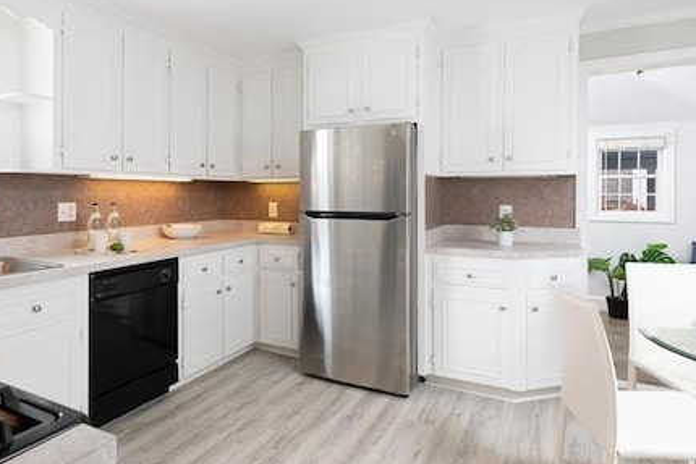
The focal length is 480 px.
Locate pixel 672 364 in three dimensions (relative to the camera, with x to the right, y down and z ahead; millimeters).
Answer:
(1464, 598, 2431)

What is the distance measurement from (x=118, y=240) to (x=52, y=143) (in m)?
0.77

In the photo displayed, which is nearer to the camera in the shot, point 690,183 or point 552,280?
point 552,280

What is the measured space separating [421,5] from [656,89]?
3789mm

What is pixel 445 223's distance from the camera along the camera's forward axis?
154 inches

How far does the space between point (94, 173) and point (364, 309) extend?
1.88 meters

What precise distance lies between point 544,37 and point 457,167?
98 centimetres

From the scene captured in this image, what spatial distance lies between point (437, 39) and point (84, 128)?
2417mm

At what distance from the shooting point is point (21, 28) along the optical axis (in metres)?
2.52

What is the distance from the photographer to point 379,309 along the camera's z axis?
3187mm

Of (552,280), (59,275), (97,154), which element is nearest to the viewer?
(59,275)

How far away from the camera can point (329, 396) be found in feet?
10.2

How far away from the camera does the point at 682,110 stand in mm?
5847

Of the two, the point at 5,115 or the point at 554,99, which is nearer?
the point at 5,115

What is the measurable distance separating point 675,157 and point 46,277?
6.65m

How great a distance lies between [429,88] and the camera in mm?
3262

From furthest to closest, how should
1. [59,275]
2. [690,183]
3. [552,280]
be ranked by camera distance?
[690,183], [552,280], [59,275]

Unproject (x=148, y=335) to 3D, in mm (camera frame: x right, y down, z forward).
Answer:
(-1171, 602, 2740)

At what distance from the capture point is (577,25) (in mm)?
3156

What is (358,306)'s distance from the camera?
324 cm

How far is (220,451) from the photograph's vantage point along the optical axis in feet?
7.78

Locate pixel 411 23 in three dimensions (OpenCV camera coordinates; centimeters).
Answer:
(40, -136, 314)

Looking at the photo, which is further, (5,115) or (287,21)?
(287,21)
